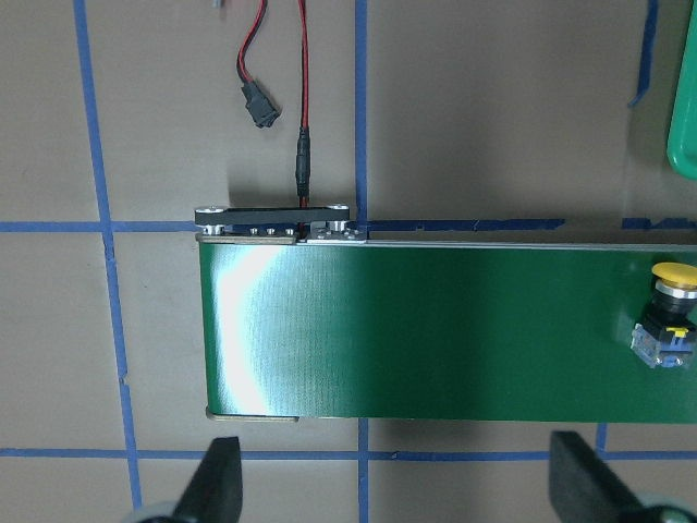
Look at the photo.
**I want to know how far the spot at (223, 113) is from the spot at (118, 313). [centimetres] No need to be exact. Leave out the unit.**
22

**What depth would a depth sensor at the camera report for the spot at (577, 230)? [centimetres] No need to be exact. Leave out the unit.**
46

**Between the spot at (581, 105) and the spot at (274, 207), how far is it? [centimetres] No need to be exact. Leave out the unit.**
29

